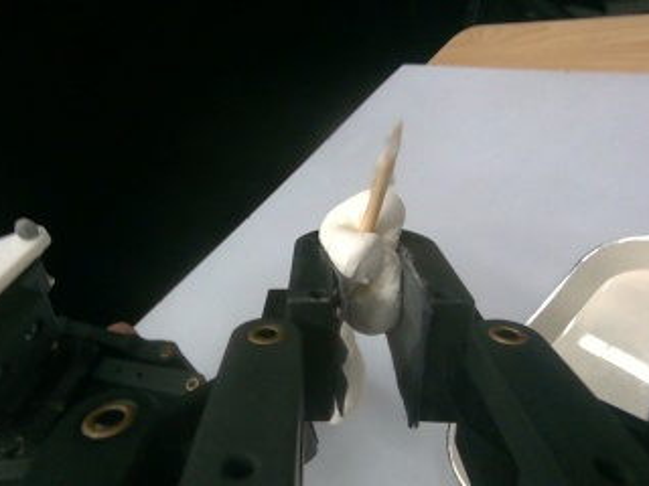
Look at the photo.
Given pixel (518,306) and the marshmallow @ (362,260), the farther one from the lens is pixel (518,306).
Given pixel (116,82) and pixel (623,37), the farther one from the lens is pixel (116,82).
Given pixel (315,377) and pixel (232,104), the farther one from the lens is pixel (232,104).
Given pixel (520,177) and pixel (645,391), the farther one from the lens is pixel (520,177).
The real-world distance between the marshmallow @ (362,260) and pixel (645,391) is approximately 17.5 centimeters.
